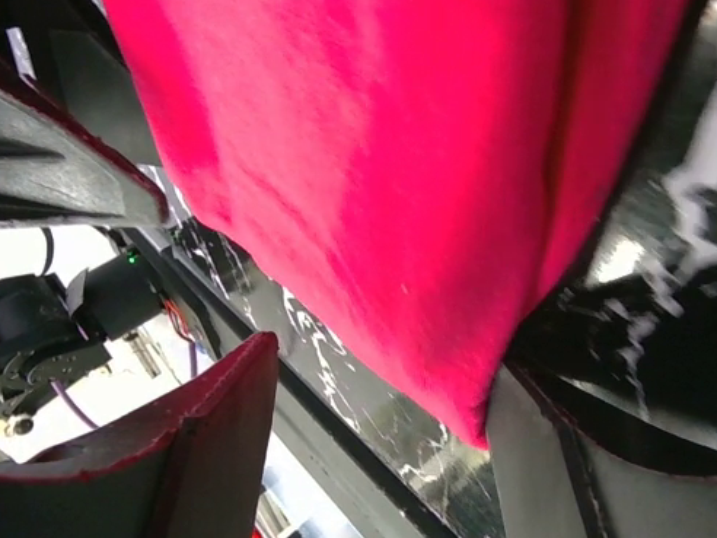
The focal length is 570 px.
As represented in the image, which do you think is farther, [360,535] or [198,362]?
[198,362]

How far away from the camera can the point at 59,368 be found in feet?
1.487

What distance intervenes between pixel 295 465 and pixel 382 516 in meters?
0.181

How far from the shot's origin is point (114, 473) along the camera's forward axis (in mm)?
62

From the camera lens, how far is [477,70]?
0.077m

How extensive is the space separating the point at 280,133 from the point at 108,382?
5.045 feet

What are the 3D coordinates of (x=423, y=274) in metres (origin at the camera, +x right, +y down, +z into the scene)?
(0.014, 0.001, 0.120)

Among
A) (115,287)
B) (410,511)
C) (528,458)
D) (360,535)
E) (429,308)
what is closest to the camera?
(528,458)

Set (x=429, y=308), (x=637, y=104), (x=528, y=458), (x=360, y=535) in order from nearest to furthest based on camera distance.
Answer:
(x=637, y=104) → (x=528, y=458) → (x=429, y=308) → (x=360, y=535)

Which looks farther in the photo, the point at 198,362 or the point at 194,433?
the point at 198,362

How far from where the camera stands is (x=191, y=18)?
147 mm

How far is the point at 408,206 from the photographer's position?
110 mm

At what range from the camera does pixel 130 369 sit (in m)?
1.522

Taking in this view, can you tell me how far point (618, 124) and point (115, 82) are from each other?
0.207 m

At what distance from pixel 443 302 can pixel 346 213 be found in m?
0.030

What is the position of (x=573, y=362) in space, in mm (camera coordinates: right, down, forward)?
(48, 21, 126)

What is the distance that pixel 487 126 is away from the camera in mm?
83

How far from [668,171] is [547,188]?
0.018 meters

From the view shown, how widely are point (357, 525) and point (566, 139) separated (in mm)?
390

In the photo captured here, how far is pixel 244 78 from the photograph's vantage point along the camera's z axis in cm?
13.8

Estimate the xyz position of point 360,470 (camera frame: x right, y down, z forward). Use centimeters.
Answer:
(0.1, 11.7, 33.1)

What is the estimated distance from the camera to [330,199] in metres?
0.134

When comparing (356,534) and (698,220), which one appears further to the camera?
(356,534)
